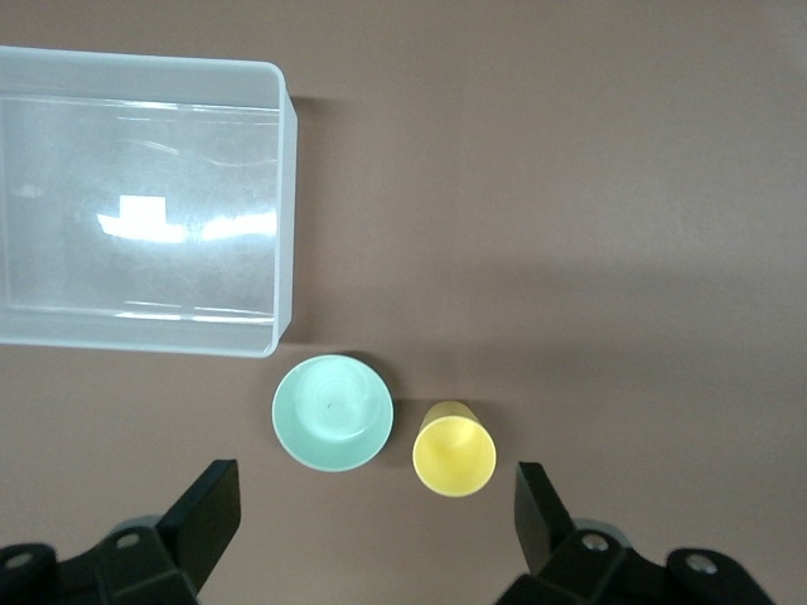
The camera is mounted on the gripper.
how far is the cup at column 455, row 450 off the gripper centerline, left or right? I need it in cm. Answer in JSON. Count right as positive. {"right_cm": 6.0}
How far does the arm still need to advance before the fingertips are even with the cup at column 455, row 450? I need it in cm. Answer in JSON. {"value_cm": 33.9}
